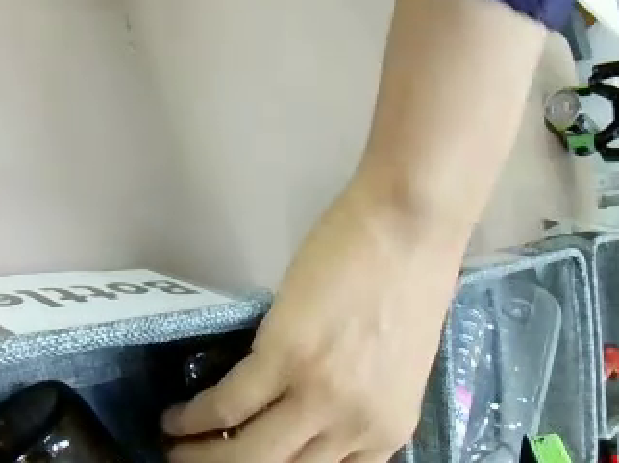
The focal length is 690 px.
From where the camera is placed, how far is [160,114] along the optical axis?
360mm

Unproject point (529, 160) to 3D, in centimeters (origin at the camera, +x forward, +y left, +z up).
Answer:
(80.6, -26.5, 8.8)

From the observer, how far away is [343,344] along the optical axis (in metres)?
0.273

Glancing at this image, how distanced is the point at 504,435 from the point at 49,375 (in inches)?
18.87

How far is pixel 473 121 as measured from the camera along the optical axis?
0.921 feet

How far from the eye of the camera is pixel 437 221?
0.931 feet

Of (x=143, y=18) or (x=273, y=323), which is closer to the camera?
(x=273, y=323)

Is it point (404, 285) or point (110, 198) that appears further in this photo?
point (110, 198)

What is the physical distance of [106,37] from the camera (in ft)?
1.108

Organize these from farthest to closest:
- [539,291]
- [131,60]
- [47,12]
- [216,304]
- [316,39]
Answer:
1. [539,291]
2. [316,39]
3. [131,60]
4. [47,12]
5. [216,304]

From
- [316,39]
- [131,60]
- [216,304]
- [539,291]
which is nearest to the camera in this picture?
[216,304]

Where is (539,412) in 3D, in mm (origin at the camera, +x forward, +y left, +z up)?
(612, -218, -164)

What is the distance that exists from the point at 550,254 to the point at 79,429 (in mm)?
436

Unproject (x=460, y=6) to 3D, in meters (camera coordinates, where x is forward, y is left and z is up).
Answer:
(0.274, -0.063, 0.093)

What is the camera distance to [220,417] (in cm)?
27.5

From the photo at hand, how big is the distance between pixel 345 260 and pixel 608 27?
1408 millimetres

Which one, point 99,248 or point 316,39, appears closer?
point 99,248

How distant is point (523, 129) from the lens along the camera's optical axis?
0.806 metres

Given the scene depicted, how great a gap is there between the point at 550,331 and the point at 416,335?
36.1 cm

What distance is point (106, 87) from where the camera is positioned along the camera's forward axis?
0.335m

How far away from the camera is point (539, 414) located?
612mm

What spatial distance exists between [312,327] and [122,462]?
94 mm

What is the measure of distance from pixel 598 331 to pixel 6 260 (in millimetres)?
544
